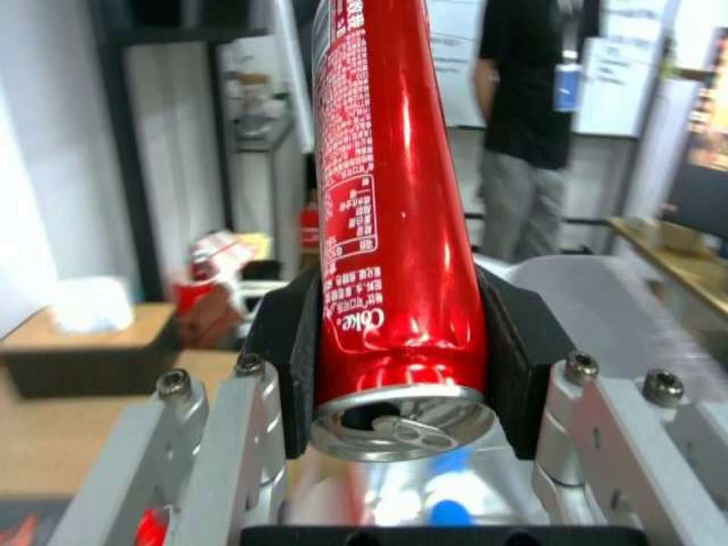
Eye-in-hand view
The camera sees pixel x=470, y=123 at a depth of 92in.
